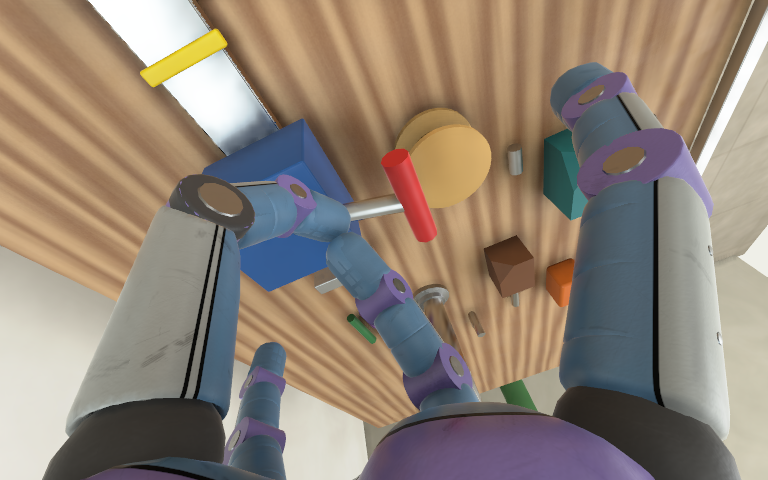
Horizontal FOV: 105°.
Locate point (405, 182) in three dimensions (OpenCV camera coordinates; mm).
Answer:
(15, -39, 203)

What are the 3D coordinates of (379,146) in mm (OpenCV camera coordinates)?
(-5, -101, 320)

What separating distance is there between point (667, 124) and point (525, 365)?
2.438 ft

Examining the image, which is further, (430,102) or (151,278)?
(430,102)

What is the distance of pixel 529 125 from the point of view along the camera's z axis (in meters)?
0.34

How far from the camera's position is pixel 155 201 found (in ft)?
1.03

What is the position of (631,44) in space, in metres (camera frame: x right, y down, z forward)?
(0.249, -0.197, 0.297)

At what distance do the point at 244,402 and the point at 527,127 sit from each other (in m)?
0.37

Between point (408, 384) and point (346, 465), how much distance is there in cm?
153.2

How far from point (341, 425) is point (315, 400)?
24.1cm

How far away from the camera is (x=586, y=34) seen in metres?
0.28

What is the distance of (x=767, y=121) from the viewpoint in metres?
1.50

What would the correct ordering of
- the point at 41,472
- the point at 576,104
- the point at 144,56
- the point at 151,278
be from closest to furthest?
1. the point at 151,278
2. the point at 576,104
3. the point at 144,56
4. the point at 41,472

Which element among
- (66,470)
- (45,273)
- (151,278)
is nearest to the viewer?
(66,470)

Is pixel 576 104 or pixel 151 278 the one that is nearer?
pixel 151 278

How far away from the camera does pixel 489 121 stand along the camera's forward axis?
32.5cm

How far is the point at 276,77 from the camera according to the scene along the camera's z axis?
0.844 feet

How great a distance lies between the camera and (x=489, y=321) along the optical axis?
0.65 m

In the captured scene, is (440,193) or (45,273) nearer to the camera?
(440,193)

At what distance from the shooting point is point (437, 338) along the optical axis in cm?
12.8

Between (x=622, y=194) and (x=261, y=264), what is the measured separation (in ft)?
0.88

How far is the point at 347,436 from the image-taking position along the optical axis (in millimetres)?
1428

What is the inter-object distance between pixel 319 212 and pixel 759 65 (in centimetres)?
212.5
